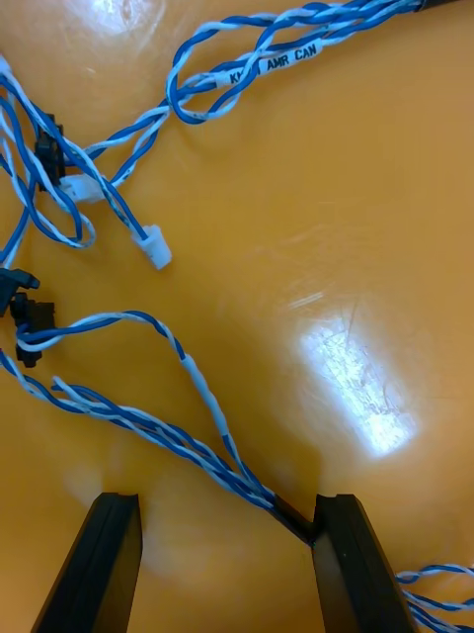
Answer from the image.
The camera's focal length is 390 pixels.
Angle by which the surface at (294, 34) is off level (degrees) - 11 deg
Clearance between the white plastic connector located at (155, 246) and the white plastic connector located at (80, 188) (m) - 0.010 m
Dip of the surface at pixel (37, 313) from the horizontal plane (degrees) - 36 deg
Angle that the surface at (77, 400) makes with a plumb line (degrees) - 87 deg
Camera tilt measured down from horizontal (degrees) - 74 deg
